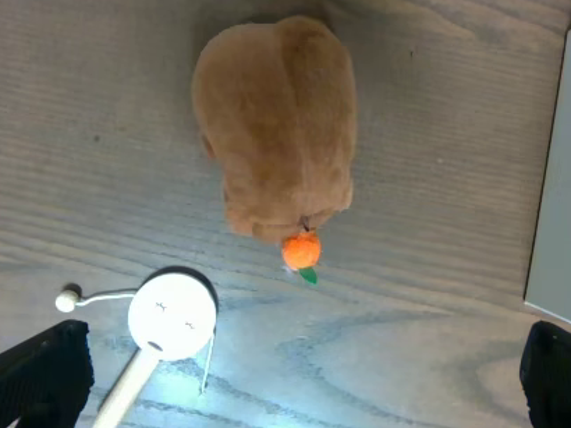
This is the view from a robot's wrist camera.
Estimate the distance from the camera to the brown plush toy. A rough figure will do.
Approximately 20 centimetres.
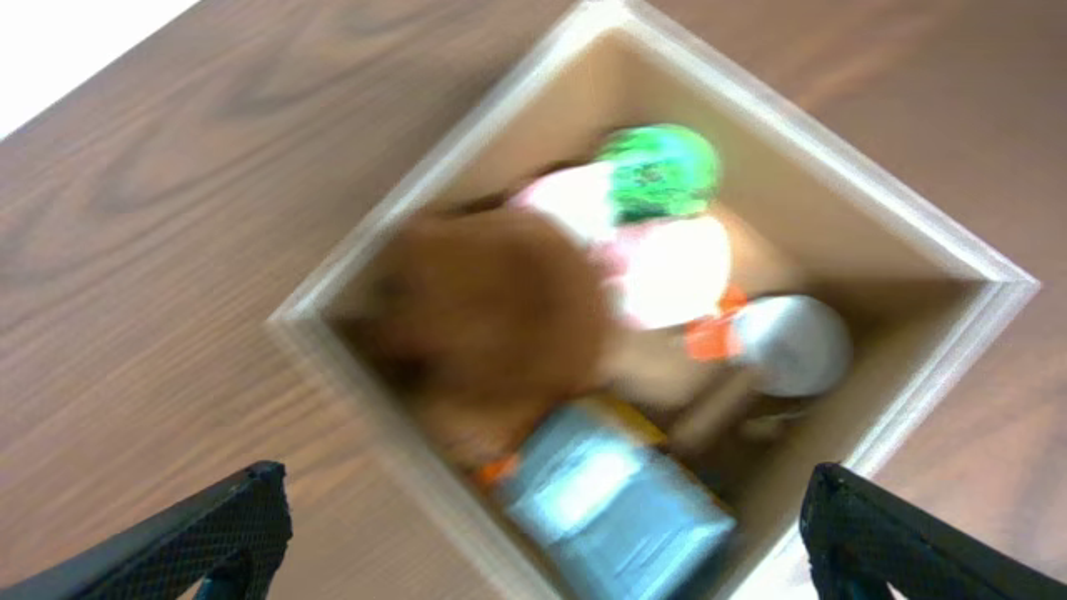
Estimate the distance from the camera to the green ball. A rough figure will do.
Approximately 26 centimetres.
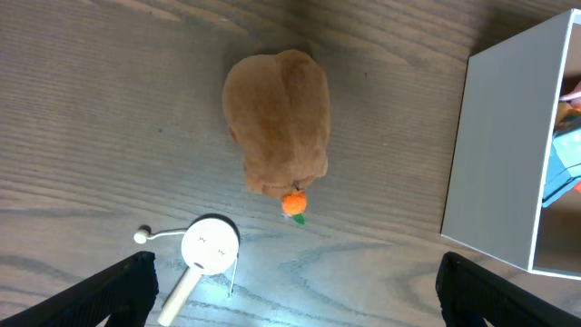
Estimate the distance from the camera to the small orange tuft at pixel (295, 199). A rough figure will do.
Approximately 23 centimetres.
